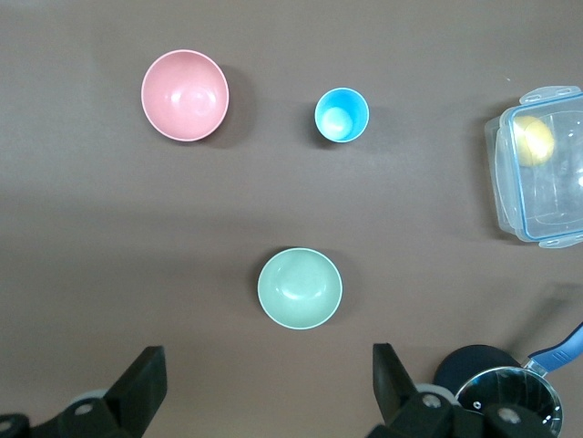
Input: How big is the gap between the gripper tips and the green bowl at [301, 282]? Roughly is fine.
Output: Approximately 45 cm
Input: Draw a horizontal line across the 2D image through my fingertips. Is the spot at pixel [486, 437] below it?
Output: Yes
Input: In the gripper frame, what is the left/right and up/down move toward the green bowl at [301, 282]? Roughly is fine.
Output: Right: 3 cm / down: 10 cm
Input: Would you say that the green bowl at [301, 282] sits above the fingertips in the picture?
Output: Yes
